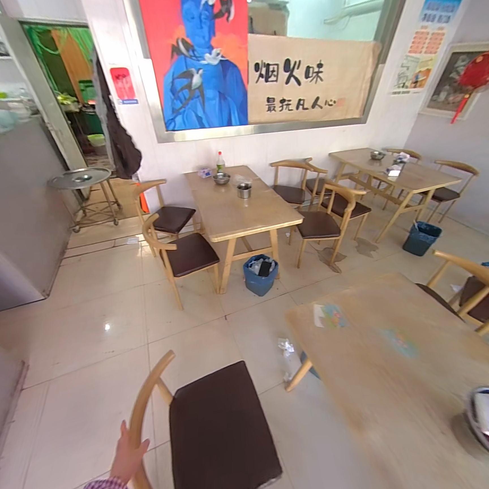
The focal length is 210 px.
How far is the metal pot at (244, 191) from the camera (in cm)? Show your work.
Opposite edges: (244, 182), (244, 199)
Physical span: about 13.9 cm
Span in pixels = 199 - 182 = 17 px
Distance = focal length * physical span / span in pixels = 210 * 13.9 / 17 = 171.7 cm
